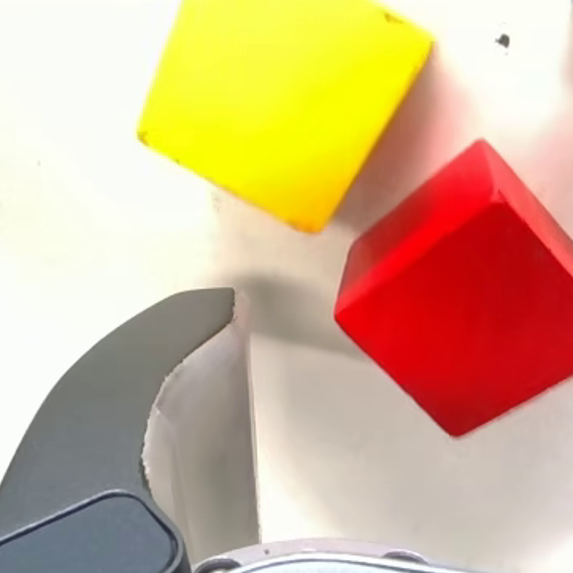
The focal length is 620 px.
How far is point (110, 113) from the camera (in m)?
0.157
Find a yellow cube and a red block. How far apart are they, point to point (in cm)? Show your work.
Yellow cube: at (284, 73), depth ≈ 10.6 cm
Red block: at (472, 297), depth ≈ 11.7 cm
Offset in the image plane ≈ 5.2 cm
Depth offset = 11.7 − 10.6 = 1.1 cm
Straight-line distance = √(offset in the image plane² + depth offset²) = √(5.2² + 1.1²) = 5.3 cm
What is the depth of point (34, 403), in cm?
22.1
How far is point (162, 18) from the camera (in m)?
0.142
